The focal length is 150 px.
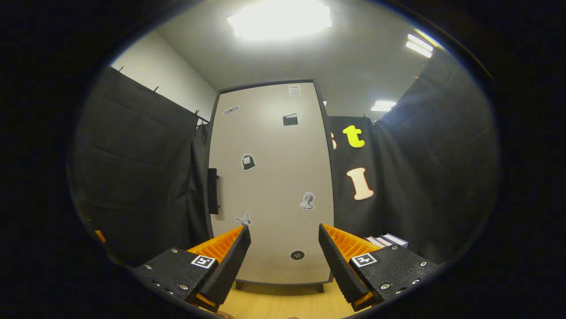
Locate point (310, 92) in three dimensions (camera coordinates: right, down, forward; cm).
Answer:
(9.3, -27.1, 42.0)

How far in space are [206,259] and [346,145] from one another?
1374mm

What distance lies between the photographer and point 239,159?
1.292ft

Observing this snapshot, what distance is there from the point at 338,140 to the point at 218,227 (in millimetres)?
1278

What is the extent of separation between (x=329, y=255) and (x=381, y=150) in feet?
3.518

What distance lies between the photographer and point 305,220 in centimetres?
34.1

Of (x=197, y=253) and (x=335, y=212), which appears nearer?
(x=197, y=253)

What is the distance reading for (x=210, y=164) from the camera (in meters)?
0.401

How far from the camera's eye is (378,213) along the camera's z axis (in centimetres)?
78.6

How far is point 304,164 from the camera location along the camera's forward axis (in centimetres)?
37.2

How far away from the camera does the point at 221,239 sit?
107 mm

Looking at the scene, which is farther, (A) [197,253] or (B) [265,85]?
(B) [265,85]

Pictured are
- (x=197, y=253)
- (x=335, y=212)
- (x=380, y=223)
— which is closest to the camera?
(x=197, y=253)

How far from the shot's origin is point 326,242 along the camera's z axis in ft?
0.381

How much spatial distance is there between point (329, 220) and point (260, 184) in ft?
0.716

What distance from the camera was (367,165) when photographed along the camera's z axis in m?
1.033

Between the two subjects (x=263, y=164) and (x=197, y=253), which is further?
(x=263, y=164)

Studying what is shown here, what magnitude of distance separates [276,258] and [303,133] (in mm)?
422

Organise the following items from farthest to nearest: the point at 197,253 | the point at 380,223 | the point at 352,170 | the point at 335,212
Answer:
the point at 352,170, the point at 380,223, the point at 335,212, the point at 197,253

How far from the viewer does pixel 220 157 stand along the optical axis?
1.318ft

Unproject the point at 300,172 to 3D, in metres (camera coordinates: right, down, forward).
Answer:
(0.044, 0.029, 0.369)

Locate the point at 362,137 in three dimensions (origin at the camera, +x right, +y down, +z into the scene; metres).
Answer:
(0.747, -0.270, 1.171)

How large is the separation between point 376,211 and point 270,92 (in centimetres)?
105.6
